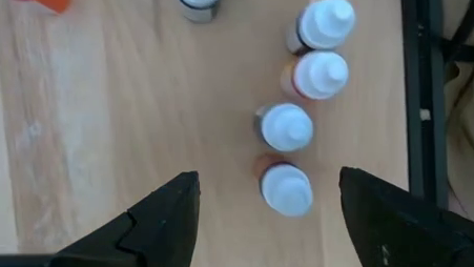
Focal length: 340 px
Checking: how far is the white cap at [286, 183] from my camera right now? approximately 11.8 cm
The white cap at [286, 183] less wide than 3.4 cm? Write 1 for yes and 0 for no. 1
